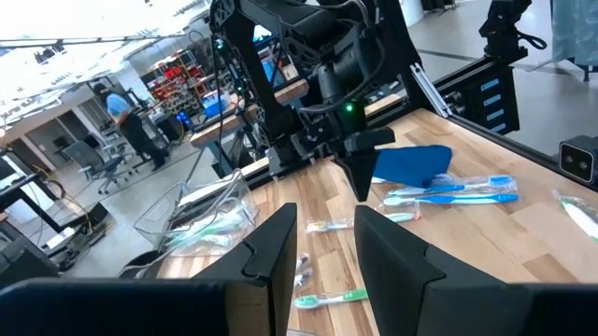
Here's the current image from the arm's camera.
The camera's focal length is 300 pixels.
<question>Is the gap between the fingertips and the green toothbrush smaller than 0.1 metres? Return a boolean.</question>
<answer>False</answer>
